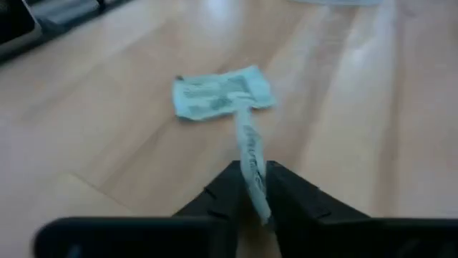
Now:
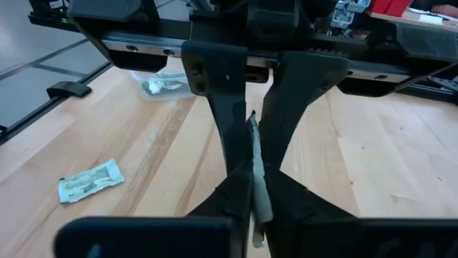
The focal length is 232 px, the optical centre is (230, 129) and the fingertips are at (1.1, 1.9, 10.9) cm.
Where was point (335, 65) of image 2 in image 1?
out of view
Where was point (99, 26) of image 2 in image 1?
out of view
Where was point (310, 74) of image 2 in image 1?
out of view
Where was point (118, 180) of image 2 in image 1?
[266, 102]
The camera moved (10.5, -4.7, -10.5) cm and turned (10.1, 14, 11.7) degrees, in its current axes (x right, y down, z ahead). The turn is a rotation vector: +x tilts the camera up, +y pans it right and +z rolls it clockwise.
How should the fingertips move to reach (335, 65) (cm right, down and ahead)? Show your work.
In image 1: out of view, so can't triangulate
Depth by eye ≈ 10.9 cm
Right of the camera = (x − centre x) × depth ÷ focal length = (335 − 230) × 10.9 ÷ 232 = 4.9 cm
Down from the camera = (y − centre y) × depth ÷ focal length = (65 − 129) × 10.9 ÷ 232 = -3.0 cm
Offset = (right, down, depth) − fingertips = (4.9, -3.0, 10.9) − (1.1, 1.9, 10.9) = (3.8, -4.9, 0.0) cm
Between the fingers? no
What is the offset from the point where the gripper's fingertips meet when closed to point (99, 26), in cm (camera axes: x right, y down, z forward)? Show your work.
In image 1: out of view, so can't triangulate
Depth by eye ≈ 11.2 cm
Right of the camera = (x − centre x) × depth ÷ focal length = (99 − 230) × 11.2 ÷ 232 = -6.3 cm
Down from the camera = (y − centre y) × depth ÷ focal length = (26 − 129) × 11.2 ÷ 232 = -5.0 cm
Offset = (right, down, depth) − fingertips = (-6.3, -5.0, 11.2) − (1.1, 1.9, 10.9) = (-7.4, -6.9, 0.3) cm
Between the fingers? no
